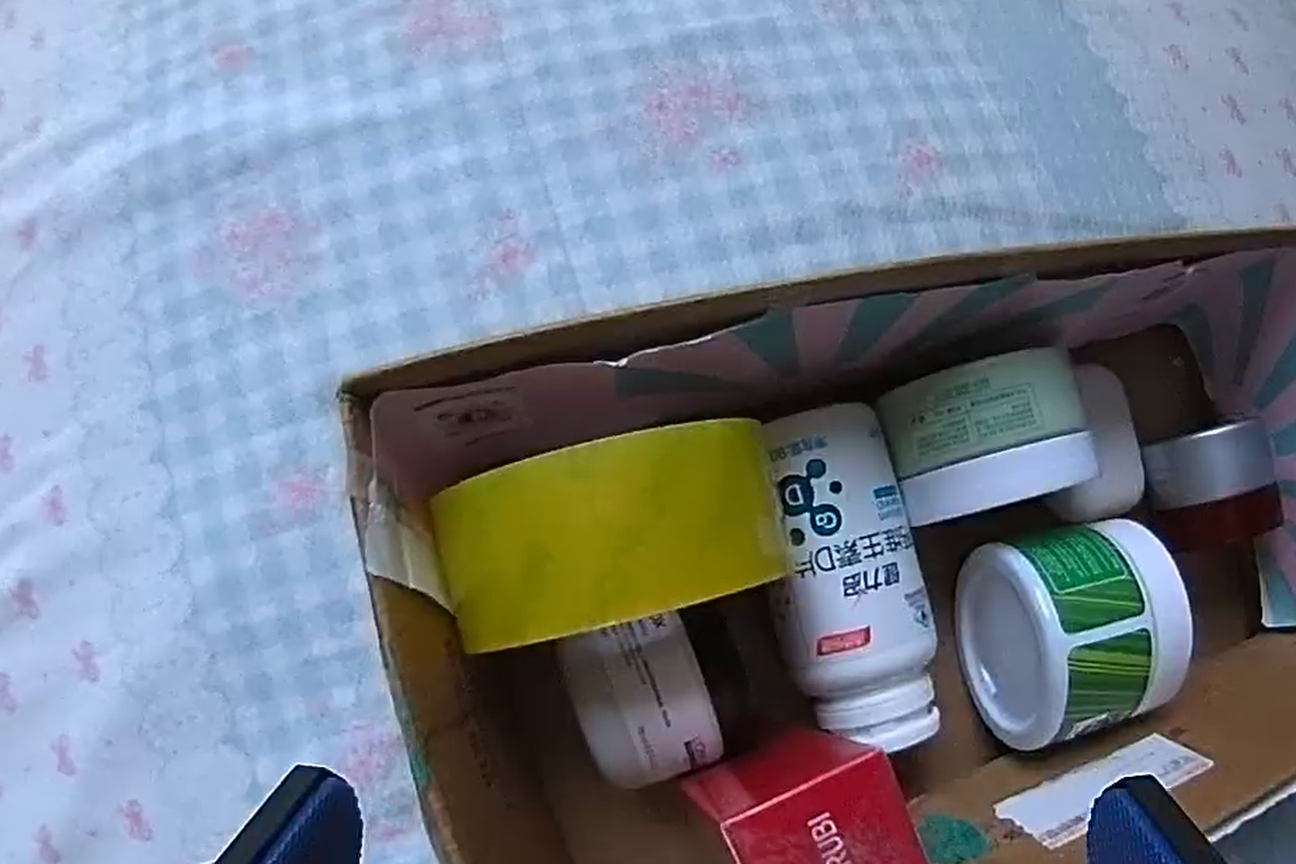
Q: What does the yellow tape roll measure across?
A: ~0.04 metres
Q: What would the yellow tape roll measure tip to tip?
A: ~0.08 metres
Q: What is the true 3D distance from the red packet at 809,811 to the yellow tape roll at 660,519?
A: ~0.07 metres
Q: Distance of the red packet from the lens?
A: ~0.18 metres
